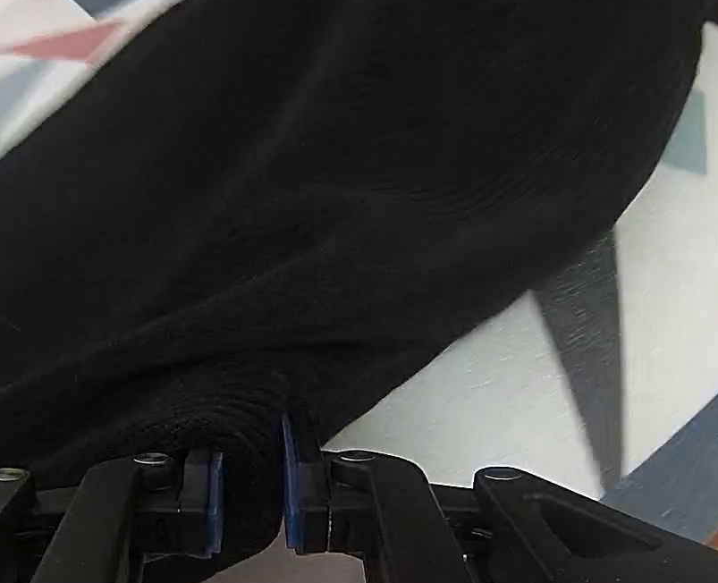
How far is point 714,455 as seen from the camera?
0.185 meters

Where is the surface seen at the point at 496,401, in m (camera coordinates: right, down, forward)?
(0.045, 0.036, 0.213)

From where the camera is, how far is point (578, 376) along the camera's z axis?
0.212m

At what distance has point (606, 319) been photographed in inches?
8.75

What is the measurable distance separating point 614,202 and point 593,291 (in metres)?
0.032

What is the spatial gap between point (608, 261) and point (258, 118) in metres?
0.157

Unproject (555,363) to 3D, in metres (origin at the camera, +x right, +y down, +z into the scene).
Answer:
(0.066, 0.024, 0.217)

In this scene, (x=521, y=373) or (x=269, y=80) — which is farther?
(x=269, y=80)

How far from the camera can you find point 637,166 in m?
0.226

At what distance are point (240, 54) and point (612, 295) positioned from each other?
0.650ft

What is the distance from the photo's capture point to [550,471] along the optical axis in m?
0.195

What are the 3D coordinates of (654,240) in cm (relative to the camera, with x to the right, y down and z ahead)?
(11.4, -1.8, 23.7)

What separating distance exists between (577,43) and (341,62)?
10.3 centimetres

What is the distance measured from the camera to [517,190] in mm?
225

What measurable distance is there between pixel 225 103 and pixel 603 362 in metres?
0.191

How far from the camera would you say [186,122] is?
280 mm

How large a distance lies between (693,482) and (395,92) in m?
0.182

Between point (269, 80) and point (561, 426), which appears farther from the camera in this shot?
point (269, 80)

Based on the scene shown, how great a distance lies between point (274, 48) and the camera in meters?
0.300

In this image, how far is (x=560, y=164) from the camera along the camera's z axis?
0.228 meters
